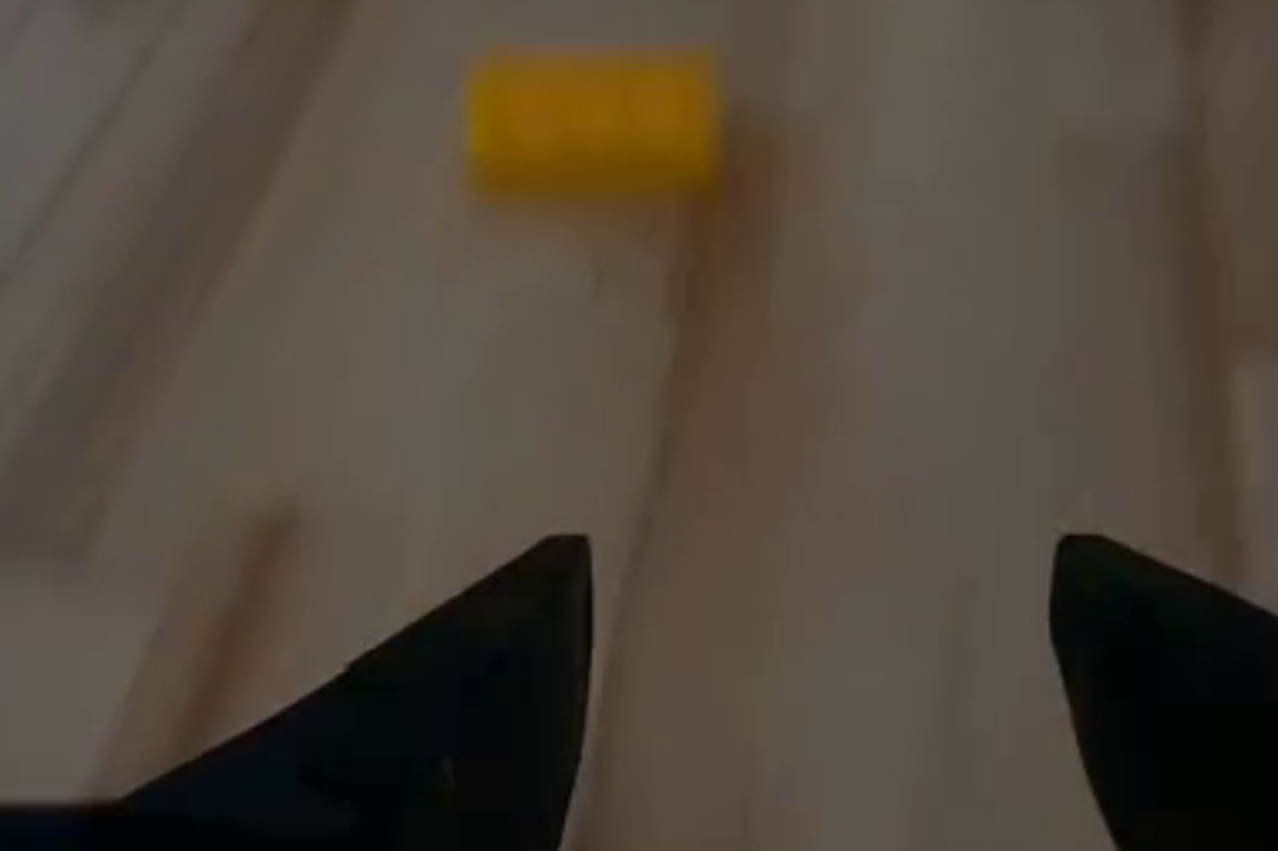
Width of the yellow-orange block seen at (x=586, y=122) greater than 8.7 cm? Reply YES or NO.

NO

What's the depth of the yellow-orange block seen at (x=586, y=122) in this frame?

275 mm

